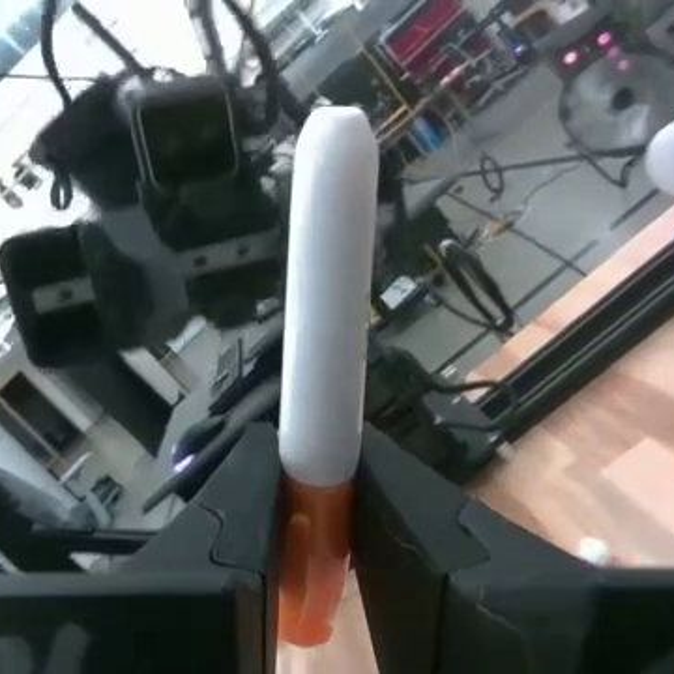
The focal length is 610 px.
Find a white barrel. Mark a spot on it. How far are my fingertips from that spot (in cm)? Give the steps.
Where the fingertips would meet: at (311, 444), depth: about 10.9 cm
White barrel: at (328, 281), depth: about 8.0 cm
Ahead = object depth - fingertip depth = 8.0 - 10.9 = -2.9 cm
Right of the fingertips: about -0.1 cm
Down from the fingertips: about -2.6 cm
Distance = sqrt(ahead^2 + right^2 + down^2) = sqrt((-2.9)^2 + (-0.1)^2 + (-2.6)^2) = 3.9 cm
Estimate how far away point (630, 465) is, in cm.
43.4
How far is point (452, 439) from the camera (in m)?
0.565
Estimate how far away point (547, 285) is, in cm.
275.9
